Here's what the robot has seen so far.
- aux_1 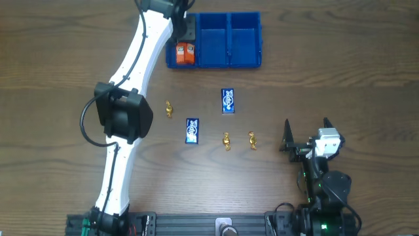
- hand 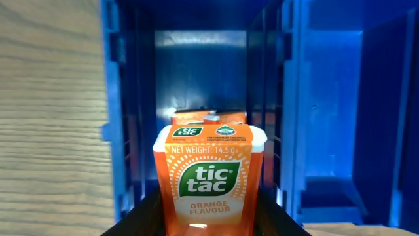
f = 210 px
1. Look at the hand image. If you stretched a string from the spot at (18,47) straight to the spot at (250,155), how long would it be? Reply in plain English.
The estimated distance from the spot at (250,155) to the spot at (18,47) is 22.1 cm.
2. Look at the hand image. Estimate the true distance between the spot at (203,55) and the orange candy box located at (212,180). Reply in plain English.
Measured in 3D, the distance from the spot at (203,55) to the orange candy box located at (212,180) is 13.6 cm.
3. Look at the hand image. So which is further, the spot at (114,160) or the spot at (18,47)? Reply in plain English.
Of the spot at (114,160) and the spot at (18,47), the one with the larger depth is the spot at (18,47).
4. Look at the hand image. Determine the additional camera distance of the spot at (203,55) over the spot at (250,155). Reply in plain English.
The depth gap between the spot at (250,155) and the farther spot at (203,55) is 11.4 cm.
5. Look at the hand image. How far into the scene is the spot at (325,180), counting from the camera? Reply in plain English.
The distance between the lens and the spot at (325,180) is 20.1 cm.
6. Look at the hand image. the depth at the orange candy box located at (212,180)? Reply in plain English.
The orange candy box located at (212,180) lies at roughly 7.5 cm from the camera.
